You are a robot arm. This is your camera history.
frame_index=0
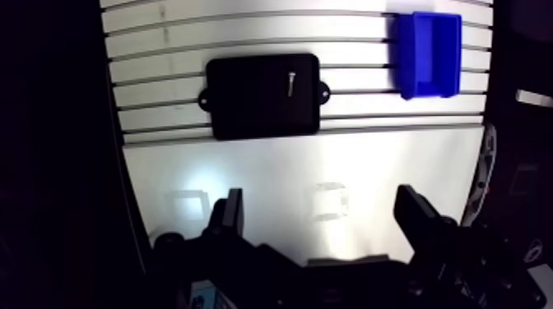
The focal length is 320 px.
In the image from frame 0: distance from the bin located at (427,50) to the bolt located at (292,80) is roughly 28 cm
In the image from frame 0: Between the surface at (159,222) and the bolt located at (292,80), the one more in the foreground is the bolt located at (292,80).
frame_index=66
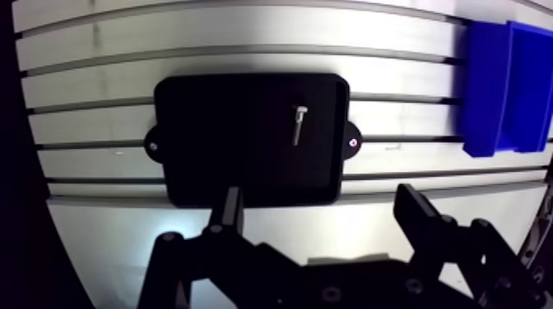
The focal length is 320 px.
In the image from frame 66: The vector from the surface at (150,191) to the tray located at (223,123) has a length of 13 cm.
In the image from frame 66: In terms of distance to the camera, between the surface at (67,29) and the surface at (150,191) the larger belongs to the surface at (150,191).
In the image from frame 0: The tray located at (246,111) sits 57 cm from the camera.
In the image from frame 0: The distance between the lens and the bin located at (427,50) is 54 cm.
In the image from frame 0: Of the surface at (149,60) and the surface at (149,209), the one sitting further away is the surface at (149,209).
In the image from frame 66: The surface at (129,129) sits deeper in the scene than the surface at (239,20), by 4 cm.
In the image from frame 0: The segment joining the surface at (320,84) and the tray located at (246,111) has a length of 14 cm.
